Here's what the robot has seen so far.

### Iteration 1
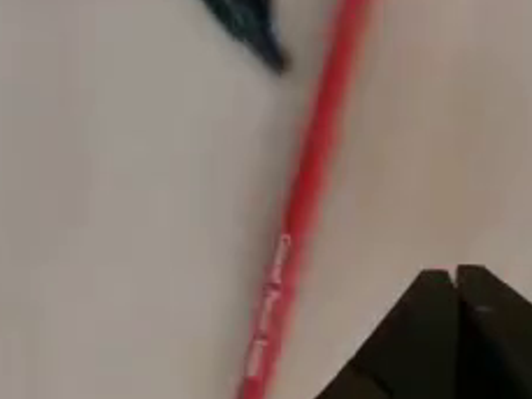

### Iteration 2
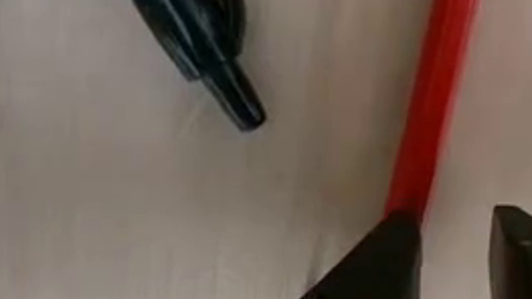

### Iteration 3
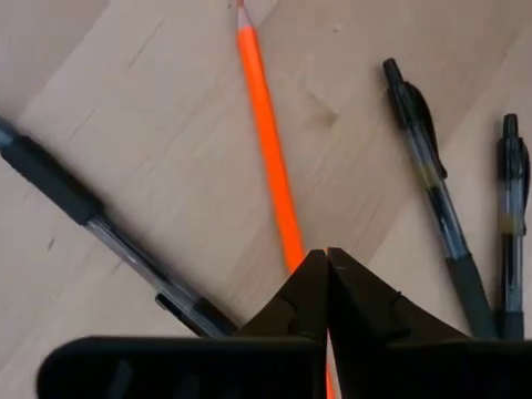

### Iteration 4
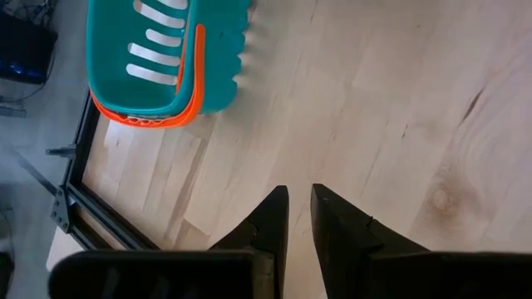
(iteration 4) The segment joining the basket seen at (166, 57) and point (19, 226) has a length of 312 cm.
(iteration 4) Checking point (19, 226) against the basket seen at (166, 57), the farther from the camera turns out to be point (19, 226).
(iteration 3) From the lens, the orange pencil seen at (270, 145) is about 14 cm away.
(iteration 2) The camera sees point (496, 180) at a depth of 9 cm.
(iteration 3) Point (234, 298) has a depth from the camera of 14 cm.
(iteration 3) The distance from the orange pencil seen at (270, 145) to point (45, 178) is 8 cm.
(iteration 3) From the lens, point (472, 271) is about 15 cm away.
